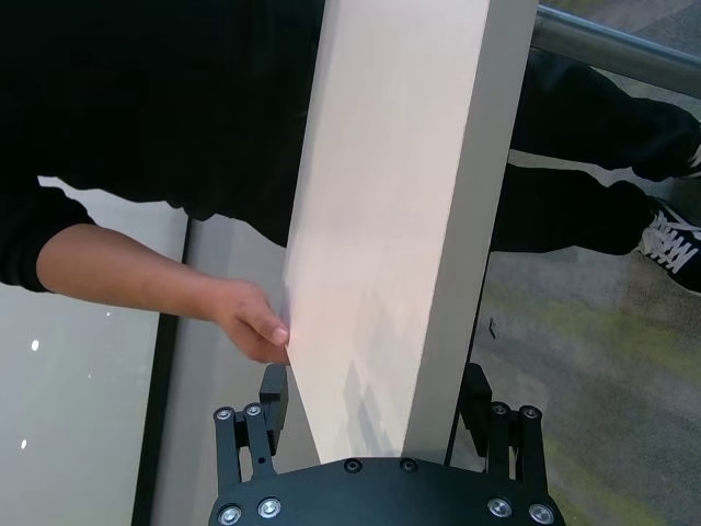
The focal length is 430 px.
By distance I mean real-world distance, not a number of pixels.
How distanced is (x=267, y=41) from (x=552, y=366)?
1049 millimetres

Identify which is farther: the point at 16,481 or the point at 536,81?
the point at 16,481

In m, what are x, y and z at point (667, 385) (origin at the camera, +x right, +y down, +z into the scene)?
(0.631, 0.231, 0.833)

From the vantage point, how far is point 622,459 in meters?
0.903

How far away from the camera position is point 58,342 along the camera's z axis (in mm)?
1215

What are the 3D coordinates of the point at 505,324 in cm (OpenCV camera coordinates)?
(50.7, 18.2, 135.8)

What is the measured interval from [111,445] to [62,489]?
0.181m

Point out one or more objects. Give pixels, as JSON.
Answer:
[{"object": "tabletop", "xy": [385, 220]}]

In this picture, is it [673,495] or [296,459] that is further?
[296,459]

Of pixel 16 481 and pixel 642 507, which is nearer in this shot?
pixel 642 507

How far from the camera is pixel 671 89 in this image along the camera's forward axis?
35.9cm

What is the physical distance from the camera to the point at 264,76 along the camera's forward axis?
0.506 metres

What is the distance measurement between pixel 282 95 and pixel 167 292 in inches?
10.65

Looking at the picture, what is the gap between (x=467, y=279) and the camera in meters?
0.135

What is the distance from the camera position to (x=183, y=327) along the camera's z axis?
1.294 metres

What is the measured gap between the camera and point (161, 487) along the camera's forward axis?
4.377 feet

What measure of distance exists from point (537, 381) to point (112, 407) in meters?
1.234

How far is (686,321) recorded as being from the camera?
2.686 ft
